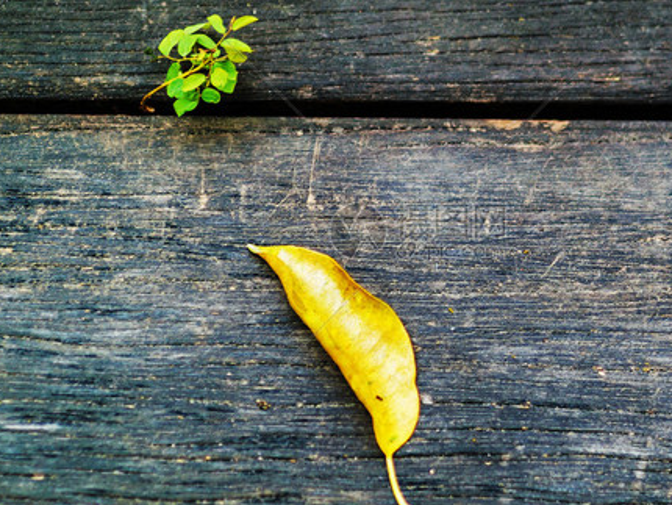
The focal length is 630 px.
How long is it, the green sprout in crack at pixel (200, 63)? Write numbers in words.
Four centimetres
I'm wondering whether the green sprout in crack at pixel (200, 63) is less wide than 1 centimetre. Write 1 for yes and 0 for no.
0
